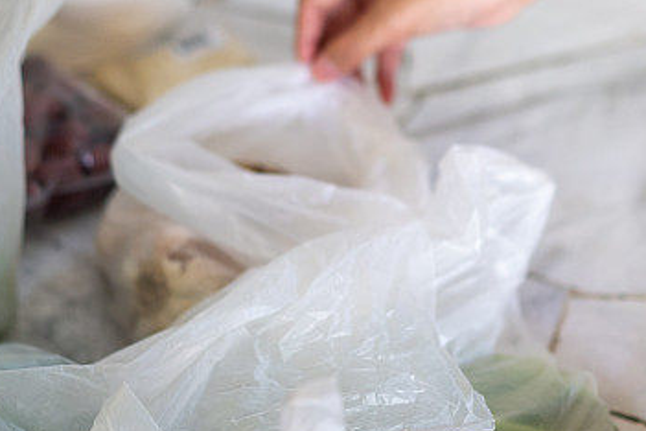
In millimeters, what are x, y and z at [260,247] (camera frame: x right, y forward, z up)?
(-49, 1001, -25)

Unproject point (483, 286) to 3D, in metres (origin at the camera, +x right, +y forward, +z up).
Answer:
(0.13, 1.00, -0.06)

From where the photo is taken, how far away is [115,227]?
1.12 meters

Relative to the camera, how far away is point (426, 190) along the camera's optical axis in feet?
3.38

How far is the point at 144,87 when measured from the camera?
125 centimetres

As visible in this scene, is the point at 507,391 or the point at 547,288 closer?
the point at 507,391

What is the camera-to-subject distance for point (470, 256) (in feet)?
3.20

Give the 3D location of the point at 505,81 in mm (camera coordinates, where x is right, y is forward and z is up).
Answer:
(199, 1363, 145)

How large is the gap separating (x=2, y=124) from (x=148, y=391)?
0.23m

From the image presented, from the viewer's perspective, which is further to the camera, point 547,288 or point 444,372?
point 547,288

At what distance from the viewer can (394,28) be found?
107 cm

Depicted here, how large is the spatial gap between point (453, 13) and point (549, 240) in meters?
0.26

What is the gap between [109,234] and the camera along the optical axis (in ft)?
3.67

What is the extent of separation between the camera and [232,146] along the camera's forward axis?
1.11 meters

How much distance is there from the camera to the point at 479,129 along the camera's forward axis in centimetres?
131

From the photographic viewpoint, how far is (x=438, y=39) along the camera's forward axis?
4.65 feet

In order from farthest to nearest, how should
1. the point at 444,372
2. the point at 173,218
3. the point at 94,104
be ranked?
1. the point at 94,104
2. the point at 173,218
3. the point at 444,372

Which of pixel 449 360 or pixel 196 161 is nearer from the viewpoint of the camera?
pixel 449 360

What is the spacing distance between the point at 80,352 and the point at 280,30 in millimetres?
487

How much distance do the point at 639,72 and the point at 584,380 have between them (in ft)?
1.62

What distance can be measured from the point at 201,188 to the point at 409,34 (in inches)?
9.2

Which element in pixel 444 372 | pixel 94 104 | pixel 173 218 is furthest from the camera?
pixel 94 104

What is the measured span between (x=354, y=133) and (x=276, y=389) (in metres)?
0.31
